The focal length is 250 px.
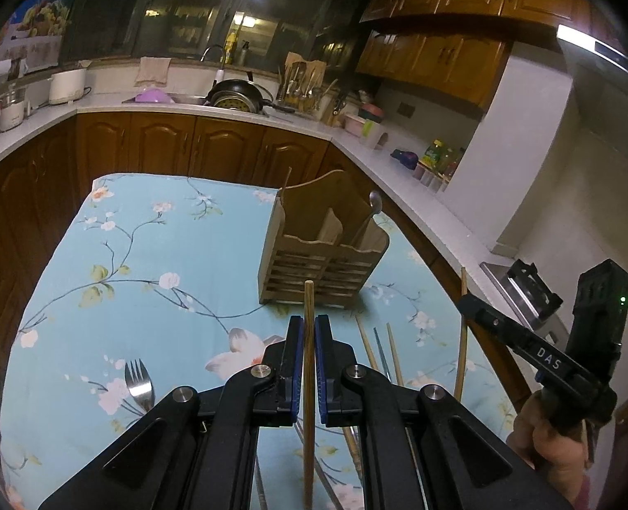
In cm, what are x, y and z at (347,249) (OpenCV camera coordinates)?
(4.1, -0.7, 31.1)

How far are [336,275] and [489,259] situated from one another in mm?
654

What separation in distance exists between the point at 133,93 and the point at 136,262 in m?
1.555

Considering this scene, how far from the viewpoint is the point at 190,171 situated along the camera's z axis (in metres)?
1.176

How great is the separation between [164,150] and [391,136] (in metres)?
1.473

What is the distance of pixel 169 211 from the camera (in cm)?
42.2

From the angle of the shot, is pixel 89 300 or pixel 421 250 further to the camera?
pixel 421 250

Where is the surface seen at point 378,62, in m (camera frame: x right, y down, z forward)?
(0.443, -1.285, 1.304)

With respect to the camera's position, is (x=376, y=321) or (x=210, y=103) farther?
(x=210, y=103)

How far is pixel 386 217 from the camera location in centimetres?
73.4

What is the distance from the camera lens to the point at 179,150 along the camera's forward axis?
3.549 feet

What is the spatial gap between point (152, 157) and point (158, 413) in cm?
138.8

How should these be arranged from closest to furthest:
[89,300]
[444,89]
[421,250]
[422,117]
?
[89,300], [421,250], [444,89], [422,117]

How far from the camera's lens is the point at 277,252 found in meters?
0.295

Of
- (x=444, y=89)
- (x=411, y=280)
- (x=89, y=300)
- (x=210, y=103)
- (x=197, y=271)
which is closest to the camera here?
(x=89, y=300)

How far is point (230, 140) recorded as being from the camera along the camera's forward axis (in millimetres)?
1142

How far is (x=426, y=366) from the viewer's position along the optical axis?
348 millimetres

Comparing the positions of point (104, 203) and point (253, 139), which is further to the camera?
point (253, 139)

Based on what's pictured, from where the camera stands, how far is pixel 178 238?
1.248 feet

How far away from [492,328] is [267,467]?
9.45 inches

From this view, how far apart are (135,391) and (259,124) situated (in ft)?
4.063

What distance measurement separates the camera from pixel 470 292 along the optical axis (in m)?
0.535

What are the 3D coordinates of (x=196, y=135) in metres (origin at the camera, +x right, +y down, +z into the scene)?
(-0.578, -0.596, 1.066)
